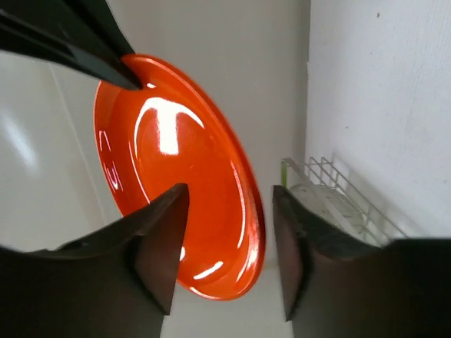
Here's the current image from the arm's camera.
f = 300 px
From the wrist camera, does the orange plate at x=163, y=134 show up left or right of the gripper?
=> left
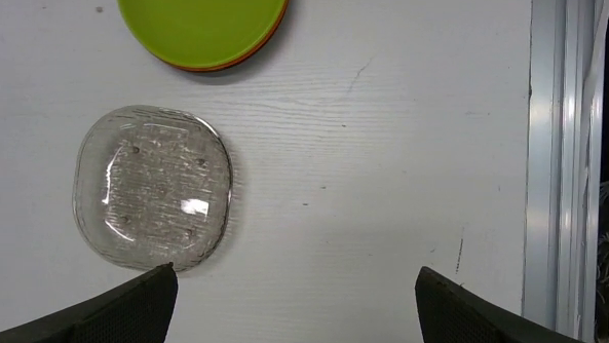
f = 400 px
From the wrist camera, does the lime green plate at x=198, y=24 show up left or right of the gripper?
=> left
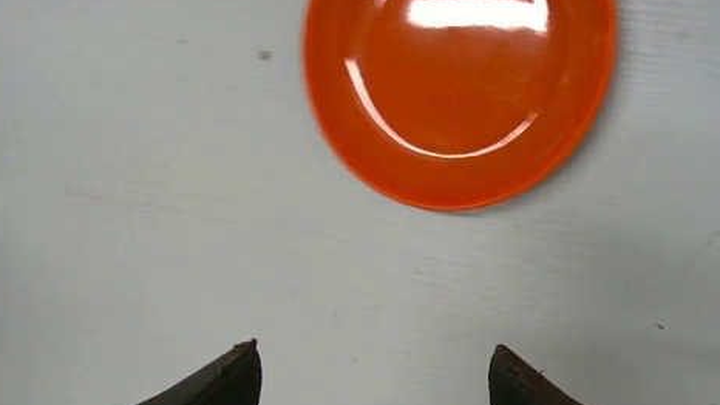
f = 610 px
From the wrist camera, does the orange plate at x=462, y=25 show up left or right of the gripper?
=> right
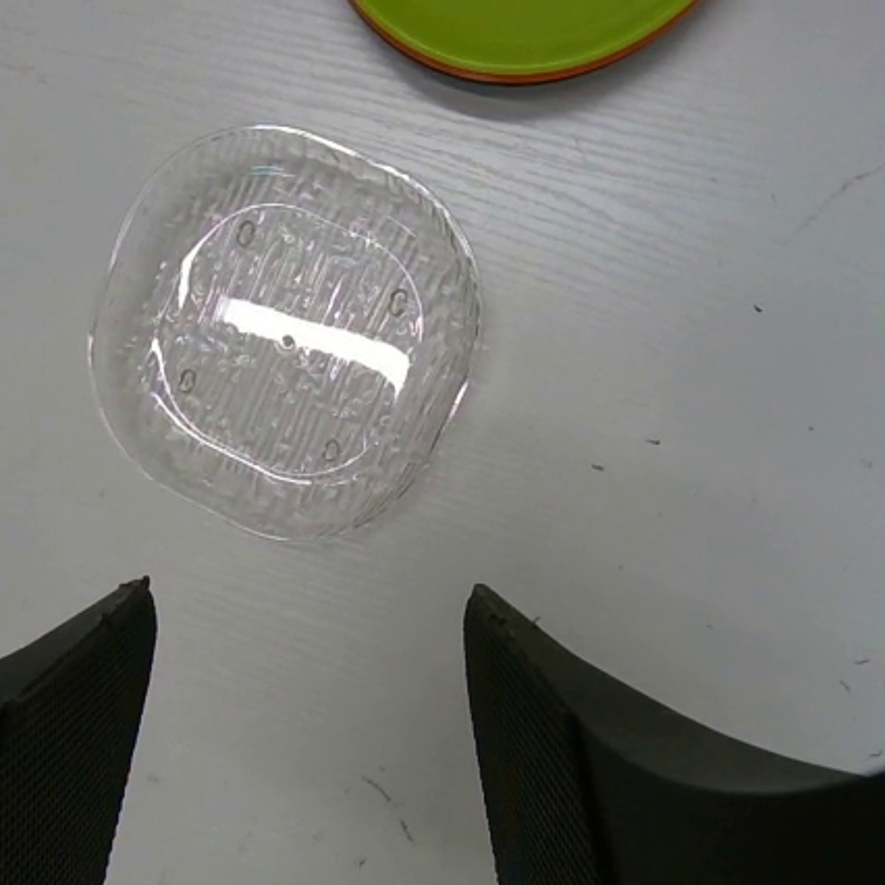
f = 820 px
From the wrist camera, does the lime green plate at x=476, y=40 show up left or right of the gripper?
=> right
